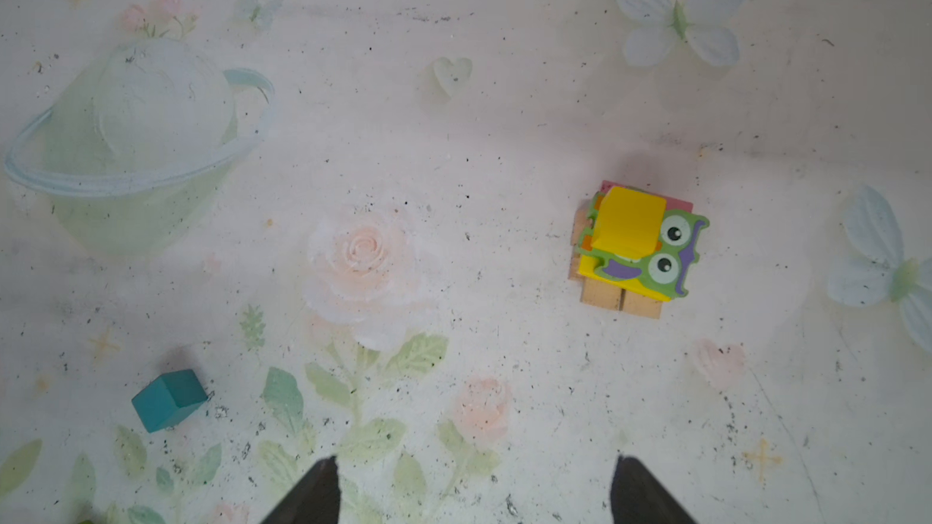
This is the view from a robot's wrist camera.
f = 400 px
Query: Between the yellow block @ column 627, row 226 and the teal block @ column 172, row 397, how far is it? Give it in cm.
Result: 34.5
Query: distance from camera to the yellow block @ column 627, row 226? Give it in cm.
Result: 21.7
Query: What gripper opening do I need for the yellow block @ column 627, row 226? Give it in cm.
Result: 3.3
